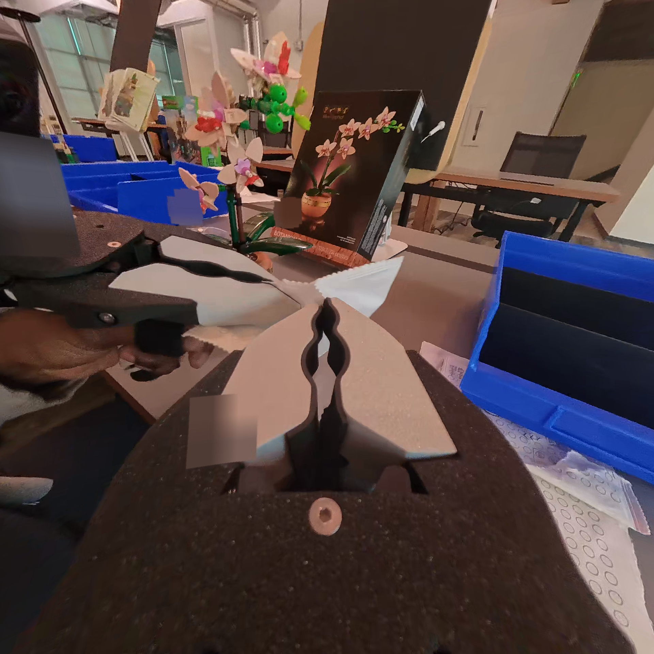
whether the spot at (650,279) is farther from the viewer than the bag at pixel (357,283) yep
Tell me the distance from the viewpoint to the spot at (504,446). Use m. 0.065m from the camera.
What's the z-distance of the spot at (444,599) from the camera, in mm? Estimated at 40mm.
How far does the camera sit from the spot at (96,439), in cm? It's 34.4cm away.
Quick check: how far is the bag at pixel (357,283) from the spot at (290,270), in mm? Roughly 353mm.
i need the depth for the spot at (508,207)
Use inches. About 59.5in.
